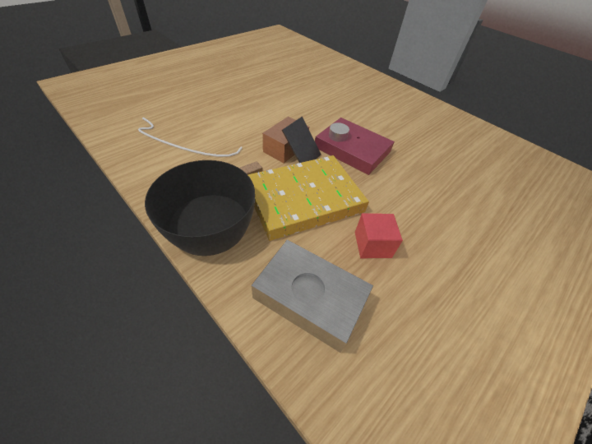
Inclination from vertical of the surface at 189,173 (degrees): 8 degrees
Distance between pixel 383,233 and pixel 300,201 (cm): 12.9 centimetres
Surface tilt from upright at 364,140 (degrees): 90 degrees
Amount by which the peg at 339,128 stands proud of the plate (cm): 1.7 centimetres
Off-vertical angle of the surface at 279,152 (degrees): 0 degrees
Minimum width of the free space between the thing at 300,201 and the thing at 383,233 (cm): 2.9 centimetres
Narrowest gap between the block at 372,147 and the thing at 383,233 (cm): 12.8 centimetres
